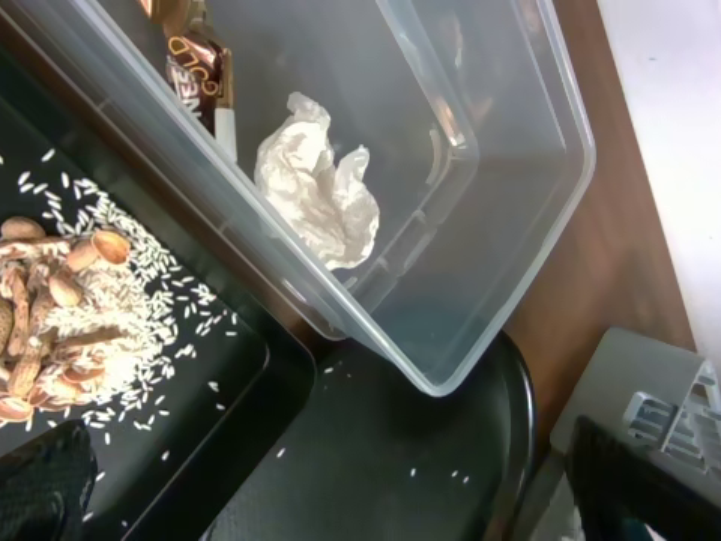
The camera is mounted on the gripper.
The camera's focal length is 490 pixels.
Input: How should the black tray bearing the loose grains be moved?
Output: Keep it level and move slowly.
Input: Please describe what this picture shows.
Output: The picture shows a clear plastic bin holding a crumpled white tissue and a brown wrapper, beside black trays with scattered white grains and a pile of nut shells, on a brown surface.
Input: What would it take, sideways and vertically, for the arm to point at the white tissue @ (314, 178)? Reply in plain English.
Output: To center the white tissue @ (314, 178) on the tool axis, the gripper moves 1.0 cm left and 0.5 cm up.
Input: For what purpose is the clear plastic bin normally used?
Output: It is normally used for storing or carrying items.
